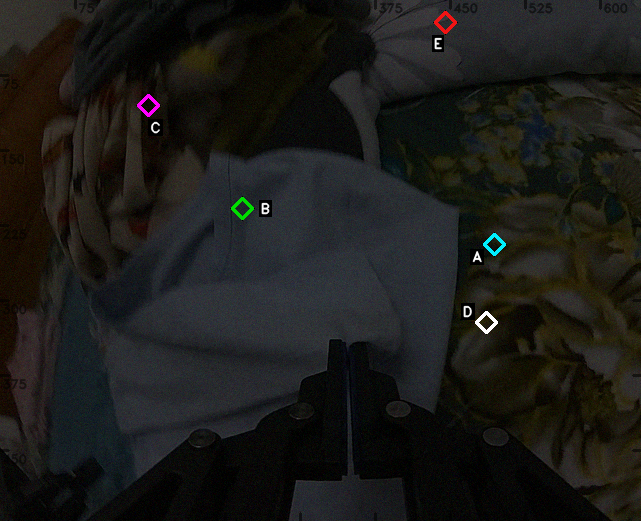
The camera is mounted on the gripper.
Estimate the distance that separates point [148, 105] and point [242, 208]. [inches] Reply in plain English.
Roughly 4.4 inches.
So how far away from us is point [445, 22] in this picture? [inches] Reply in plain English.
7.5 inches or so.
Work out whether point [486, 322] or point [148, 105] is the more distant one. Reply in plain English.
The more distant is point [148, 105].
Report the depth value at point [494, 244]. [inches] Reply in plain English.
The camera is 6.6 inches from point [494, 244].
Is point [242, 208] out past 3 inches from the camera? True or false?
true
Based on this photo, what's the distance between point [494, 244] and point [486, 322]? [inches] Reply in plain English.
I'd say 1.9 inches.
